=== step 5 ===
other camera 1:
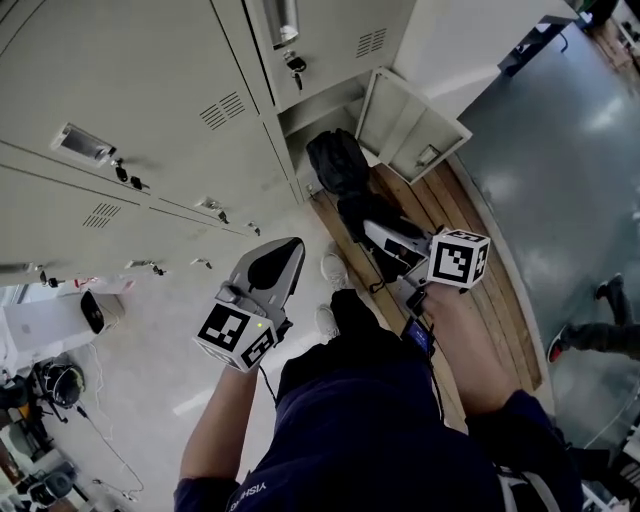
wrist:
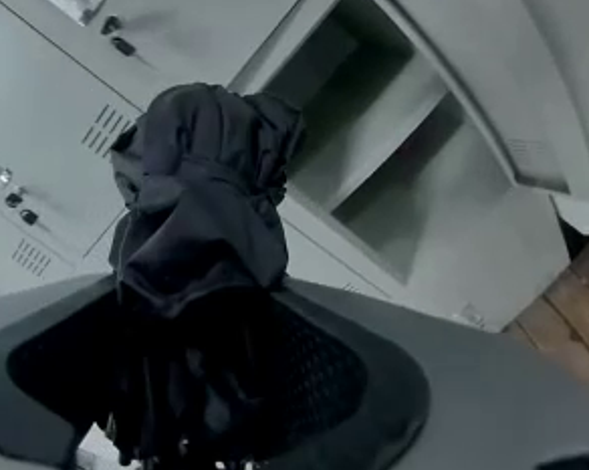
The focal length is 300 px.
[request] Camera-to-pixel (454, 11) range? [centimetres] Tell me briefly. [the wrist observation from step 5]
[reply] 25.3 cm.
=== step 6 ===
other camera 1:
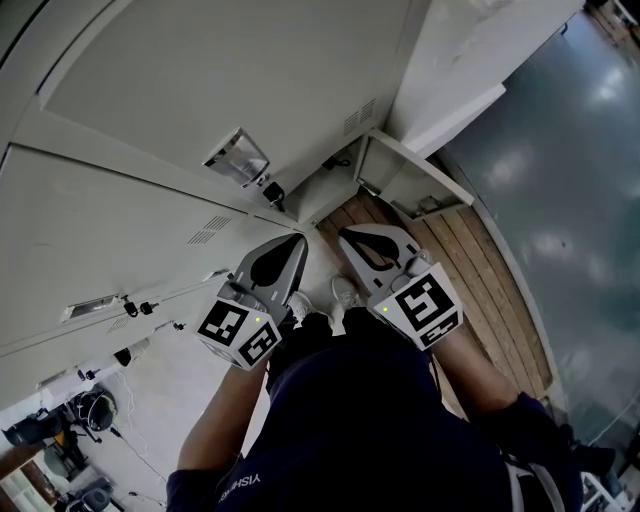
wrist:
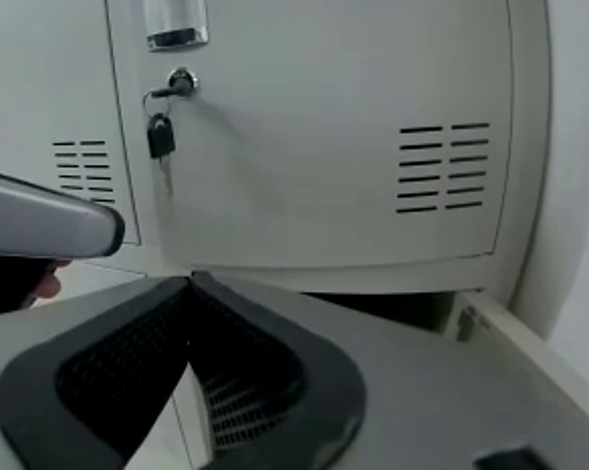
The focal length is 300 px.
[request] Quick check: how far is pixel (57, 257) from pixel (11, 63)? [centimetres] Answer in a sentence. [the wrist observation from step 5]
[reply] I get 31.5 cm.
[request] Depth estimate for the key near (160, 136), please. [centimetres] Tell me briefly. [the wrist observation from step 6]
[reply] Depth: 15.4 cm.
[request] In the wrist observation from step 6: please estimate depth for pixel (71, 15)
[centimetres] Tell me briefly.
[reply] About 15.5 cm from the camera.
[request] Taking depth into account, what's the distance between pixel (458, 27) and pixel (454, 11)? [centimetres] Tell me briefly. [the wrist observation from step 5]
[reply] Looks like 2.3 cm.
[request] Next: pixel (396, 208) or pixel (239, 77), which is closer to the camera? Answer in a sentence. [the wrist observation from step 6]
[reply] It's pixel (239, 77).
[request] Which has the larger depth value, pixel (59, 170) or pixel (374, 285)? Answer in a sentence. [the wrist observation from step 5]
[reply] My answer is pixel (374, 285).
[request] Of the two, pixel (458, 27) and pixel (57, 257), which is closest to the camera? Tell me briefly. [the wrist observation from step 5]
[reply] Pixel (458, 27), by the look of it.
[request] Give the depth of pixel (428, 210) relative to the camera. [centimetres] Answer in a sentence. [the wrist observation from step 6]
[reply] It's roughly 22.3 cm from the lens.
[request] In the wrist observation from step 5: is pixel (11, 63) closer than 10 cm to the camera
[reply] No
